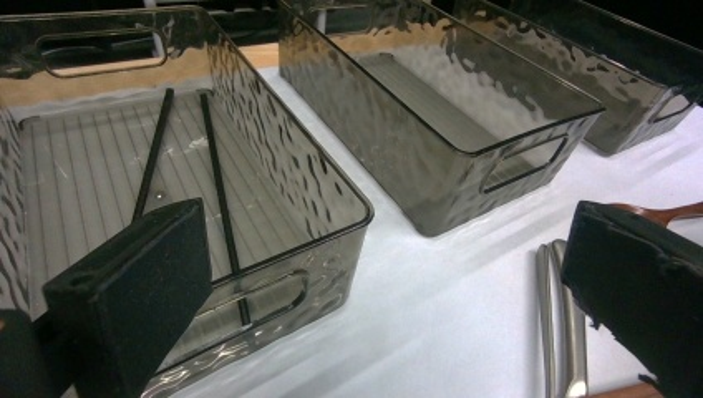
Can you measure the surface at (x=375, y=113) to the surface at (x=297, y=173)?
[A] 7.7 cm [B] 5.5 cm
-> A
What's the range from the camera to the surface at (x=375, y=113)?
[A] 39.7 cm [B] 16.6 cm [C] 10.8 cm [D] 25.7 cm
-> D
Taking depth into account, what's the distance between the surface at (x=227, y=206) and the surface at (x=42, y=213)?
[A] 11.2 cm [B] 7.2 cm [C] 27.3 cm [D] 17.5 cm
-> A
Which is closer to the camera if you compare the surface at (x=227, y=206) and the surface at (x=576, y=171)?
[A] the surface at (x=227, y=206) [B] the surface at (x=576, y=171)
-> A
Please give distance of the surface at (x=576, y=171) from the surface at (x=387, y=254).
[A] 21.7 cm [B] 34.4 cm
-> A
